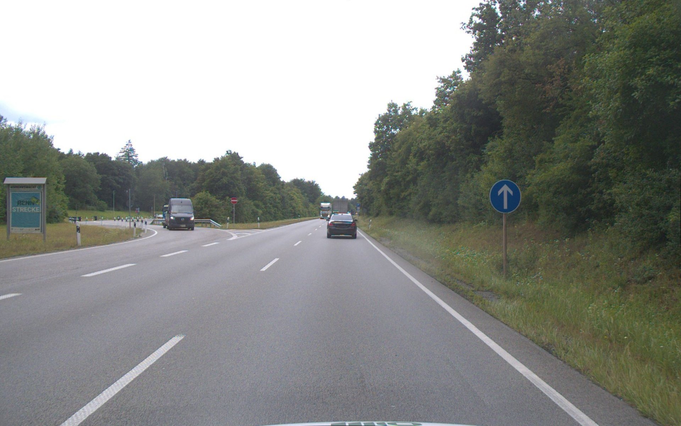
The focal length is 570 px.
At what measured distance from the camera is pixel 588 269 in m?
13.1

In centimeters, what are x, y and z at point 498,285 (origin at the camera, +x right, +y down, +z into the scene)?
(314, 149, 1182)

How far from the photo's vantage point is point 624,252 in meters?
13.3

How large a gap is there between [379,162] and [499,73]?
1723 inches

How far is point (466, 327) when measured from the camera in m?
7.53

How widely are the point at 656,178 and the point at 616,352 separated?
8100mm

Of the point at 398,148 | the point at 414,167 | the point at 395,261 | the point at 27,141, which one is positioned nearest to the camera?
the point at 395,261

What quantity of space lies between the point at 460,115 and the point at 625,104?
23.2m

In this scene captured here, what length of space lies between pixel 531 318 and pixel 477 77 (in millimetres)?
16784

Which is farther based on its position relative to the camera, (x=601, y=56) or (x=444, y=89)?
(x=444, y=89)

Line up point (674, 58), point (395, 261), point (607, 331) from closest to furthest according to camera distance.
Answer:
point (607, 331), point (674, 58), point (395, 261)

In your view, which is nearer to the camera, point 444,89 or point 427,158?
point 427,158

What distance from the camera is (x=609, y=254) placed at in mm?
13352

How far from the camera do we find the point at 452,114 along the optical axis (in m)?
36.2

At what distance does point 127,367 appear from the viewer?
5496mm

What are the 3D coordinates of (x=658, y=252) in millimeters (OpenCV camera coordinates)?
(6227, 820, 11434)

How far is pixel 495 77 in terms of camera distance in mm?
21685

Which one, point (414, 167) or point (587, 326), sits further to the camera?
point (414, 167)

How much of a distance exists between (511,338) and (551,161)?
39.3 ft

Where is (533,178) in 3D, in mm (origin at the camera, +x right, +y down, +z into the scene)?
(6501, -1034, 19901)

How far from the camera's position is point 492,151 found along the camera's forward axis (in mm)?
29770

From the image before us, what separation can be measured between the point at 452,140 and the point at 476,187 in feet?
16.7

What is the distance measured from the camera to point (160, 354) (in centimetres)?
600
